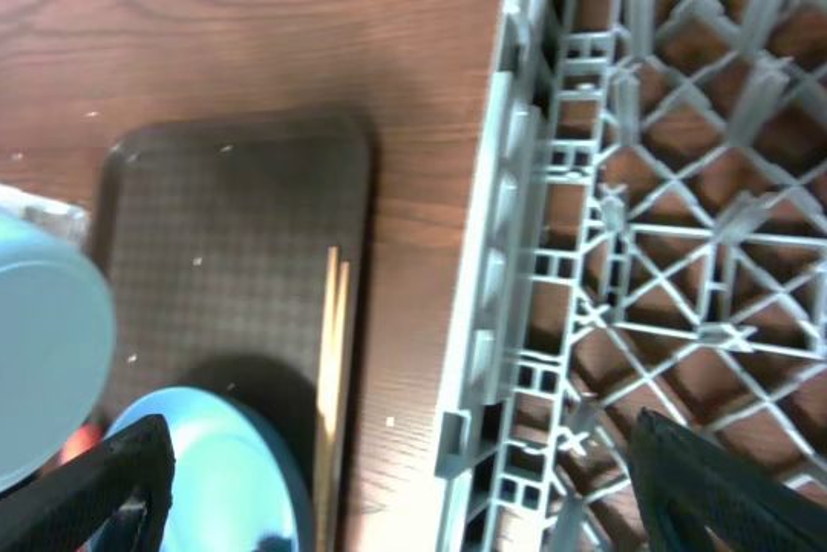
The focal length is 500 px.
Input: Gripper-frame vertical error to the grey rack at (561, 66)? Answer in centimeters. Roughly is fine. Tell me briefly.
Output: You'd move 6 centimeters up.
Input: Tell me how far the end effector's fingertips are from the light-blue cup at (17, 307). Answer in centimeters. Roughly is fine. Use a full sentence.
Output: The light-blue cup at (17, 307) lies roughly 16 centimeters from the fingertips.
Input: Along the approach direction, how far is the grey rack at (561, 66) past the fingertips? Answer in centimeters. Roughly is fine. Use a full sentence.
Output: To be level with the grey rack at (561, 66), the gripper must still advance 26 centimeters.
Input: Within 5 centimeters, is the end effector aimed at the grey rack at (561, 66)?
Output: No.
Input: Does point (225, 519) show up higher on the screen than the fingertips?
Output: No.
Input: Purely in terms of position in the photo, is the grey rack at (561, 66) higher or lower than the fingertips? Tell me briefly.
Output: In the photo, the grey rack at (561, 66) appears higher than the fingertips.
